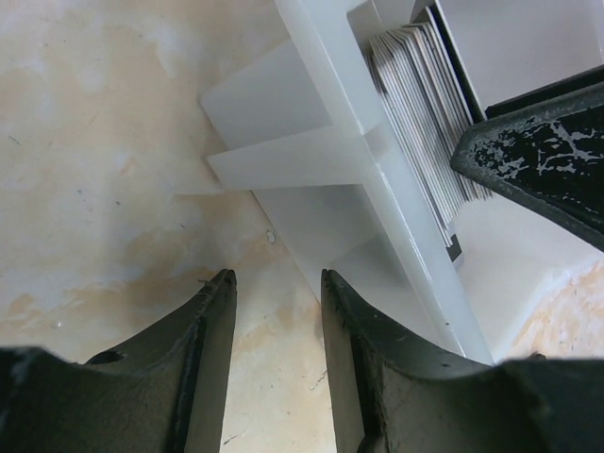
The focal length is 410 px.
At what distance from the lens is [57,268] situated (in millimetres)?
120

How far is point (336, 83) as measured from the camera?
3.12 inches

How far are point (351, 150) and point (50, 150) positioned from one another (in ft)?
0.302

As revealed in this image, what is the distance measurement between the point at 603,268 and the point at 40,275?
40.4 centimetres

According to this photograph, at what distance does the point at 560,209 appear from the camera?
10.6cm

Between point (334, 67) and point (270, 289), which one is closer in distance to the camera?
point (334, 67)

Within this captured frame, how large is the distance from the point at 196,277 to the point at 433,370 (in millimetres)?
100

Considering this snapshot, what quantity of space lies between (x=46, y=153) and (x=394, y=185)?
10.2cm

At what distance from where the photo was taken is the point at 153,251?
13.7cm

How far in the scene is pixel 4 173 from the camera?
11.1 centimetres

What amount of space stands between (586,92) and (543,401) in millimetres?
91

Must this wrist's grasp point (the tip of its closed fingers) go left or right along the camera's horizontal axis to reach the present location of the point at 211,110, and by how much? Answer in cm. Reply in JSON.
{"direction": "left", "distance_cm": 2.3}

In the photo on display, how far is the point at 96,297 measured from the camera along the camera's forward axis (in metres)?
0.127

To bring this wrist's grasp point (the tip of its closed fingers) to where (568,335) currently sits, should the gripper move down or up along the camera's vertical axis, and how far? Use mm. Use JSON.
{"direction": "down", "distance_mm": 64}

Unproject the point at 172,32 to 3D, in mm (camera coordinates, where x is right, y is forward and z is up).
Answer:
(-45, 138, 67)

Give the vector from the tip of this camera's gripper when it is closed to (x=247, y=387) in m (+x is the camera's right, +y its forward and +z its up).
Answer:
(-0.012, 0.012, -0.045)

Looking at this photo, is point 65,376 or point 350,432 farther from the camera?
point 350,432

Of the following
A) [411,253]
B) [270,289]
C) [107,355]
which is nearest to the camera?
[107,355]

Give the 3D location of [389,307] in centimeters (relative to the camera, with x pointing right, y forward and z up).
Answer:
(2.8, 13.6, -2.7)

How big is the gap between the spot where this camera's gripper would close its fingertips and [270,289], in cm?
1.7

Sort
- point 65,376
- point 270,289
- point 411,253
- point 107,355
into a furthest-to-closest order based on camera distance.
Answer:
point 270,289
point 411,253
point 107,355
point 65,376

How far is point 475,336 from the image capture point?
0.111 m

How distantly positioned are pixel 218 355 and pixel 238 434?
0.245 feet

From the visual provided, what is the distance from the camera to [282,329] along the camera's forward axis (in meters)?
0.169

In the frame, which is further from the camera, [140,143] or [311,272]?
[311,272]

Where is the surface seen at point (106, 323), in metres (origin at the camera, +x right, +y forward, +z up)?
(-0.064, 0.129, -0.032)

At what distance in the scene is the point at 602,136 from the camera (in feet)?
0.307
